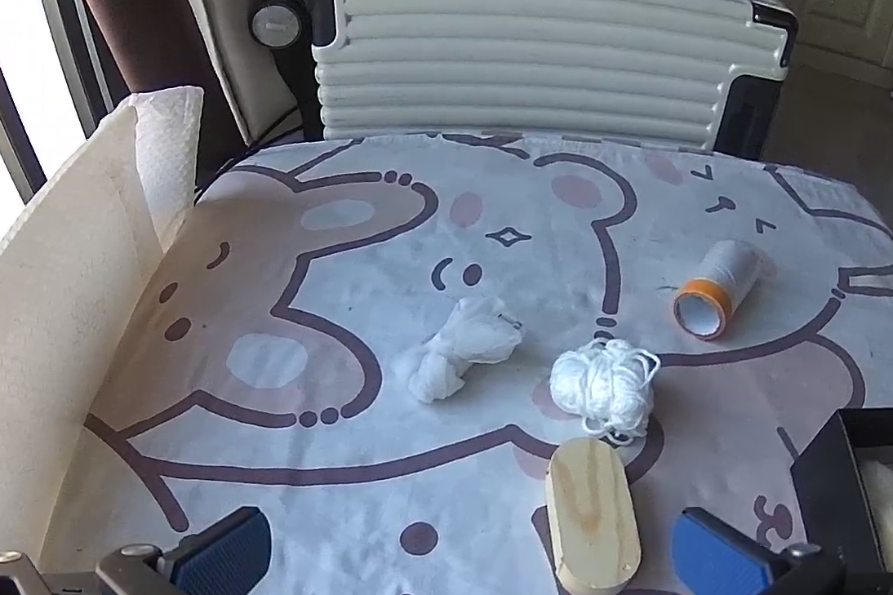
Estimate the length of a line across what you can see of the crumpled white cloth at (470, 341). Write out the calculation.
Real size ~ 8.1 cm
Edges: (412, 396), (504, 309)
Size in the image = sqrt((504 - 412)**2 + (396 - 309)**2) = 127 px
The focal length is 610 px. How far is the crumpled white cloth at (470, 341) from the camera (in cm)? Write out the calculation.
Depth = focal length * real size / size in the image = 610 * 8.1 / 127 = 38.9 cm
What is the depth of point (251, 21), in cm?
48.6
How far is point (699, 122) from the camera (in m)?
0.57
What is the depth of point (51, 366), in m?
0.34
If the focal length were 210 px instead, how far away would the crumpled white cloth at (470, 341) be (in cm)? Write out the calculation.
Depth = focal length * real size / size in the image = 210 * 8.1 / 127 = 13.4 cm
